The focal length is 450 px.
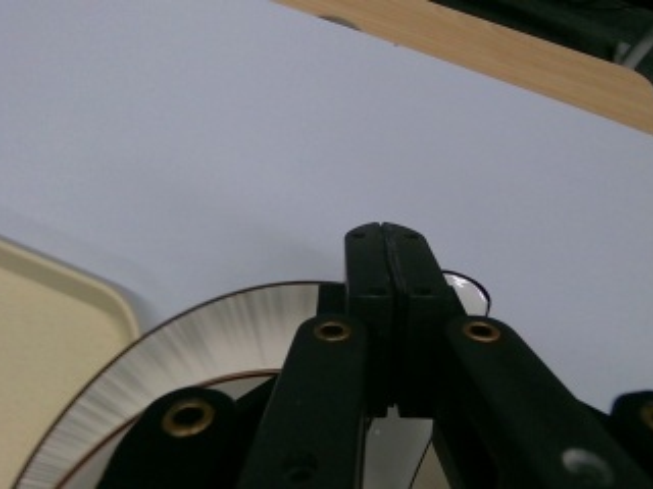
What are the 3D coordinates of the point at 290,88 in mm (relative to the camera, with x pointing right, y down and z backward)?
(-21, -94, -267)

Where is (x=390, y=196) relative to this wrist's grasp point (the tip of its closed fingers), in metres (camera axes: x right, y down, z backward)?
(0.021, -0.032, -0.123)

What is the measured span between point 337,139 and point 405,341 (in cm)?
18.8

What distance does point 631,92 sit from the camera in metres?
0.330

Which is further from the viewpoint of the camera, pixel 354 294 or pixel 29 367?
pixel 29 367

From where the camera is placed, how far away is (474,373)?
0.204ft

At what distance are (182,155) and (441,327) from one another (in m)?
0.195

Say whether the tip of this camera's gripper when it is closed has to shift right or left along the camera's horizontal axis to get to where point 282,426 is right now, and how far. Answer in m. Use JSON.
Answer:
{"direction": "left", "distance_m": 0.018}

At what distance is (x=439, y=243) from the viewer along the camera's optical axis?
0.730ft

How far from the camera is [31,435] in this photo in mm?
162

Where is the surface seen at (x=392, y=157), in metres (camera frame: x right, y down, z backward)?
(0.037, -0.049, -0.248)

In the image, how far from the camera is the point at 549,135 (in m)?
0.267

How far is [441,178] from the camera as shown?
0.244m

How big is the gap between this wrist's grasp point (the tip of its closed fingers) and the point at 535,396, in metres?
0.059

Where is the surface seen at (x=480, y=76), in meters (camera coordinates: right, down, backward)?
(0.102, -0.111, -0.289)

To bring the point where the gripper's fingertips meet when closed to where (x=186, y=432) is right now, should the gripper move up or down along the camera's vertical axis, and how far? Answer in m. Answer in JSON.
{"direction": "down", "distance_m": 0.018}

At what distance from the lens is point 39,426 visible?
164 mm

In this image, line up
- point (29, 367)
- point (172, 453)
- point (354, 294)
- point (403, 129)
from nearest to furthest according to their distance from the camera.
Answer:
point (172, 453)
point (354, 294)
point (29, 367)
point (403, 129)

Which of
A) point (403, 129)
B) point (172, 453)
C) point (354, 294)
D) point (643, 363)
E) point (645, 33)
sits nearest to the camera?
point (172, 453)

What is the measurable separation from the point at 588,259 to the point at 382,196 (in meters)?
0.112

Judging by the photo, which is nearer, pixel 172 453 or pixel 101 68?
pixel 172 453

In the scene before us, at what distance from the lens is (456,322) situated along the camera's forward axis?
75 millimetres

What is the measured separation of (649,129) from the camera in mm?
310

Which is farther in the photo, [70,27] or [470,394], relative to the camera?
[70,27]

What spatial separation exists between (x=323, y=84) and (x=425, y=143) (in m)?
0.073

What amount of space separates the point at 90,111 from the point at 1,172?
54 mm

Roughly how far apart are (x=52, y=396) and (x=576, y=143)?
299mm
